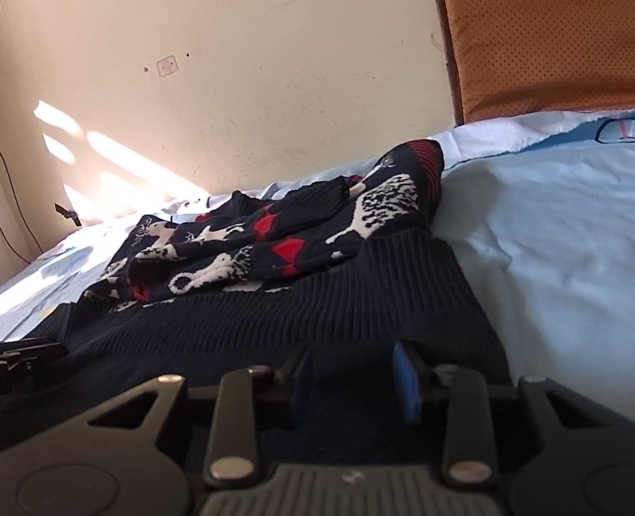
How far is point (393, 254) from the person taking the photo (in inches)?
7.89

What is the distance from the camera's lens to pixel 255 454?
0.061 meters

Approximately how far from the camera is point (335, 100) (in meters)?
0.470

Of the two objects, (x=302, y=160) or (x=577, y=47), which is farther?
(x=302, y=160)

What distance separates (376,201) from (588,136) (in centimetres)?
26.3

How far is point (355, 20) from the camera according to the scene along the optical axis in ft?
1.350

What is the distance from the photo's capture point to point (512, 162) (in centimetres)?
32.7

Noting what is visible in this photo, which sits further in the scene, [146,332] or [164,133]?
[164,133]

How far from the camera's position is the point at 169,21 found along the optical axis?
462 mm

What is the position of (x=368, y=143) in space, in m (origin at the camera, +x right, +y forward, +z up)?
(0.062, 0.488, 0.143)

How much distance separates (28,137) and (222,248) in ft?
2.172

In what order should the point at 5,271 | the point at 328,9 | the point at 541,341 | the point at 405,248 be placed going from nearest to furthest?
the point at 541,341 → the point at 405,248 → the point at 328,9 → the point at 5,271

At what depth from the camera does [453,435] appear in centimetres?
6.4

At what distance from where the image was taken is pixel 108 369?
0.697ft

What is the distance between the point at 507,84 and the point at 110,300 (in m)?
0.455

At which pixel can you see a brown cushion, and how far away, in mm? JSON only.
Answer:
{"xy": [581, 29], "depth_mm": 317}

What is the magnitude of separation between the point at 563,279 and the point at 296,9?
42.3 centimetres

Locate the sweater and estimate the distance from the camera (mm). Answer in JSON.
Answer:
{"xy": [305, 300], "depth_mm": 212}

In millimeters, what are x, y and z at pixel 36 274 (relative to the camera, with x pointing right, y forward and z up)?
(-433, 509, -25)
